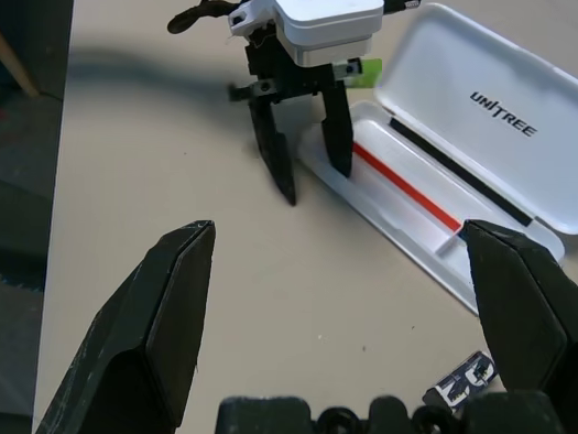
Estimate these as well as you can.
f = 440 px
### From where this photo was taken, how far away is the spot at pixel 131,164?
It's about 314 mm away.

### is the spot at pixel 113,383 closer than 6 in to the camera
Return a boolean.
True

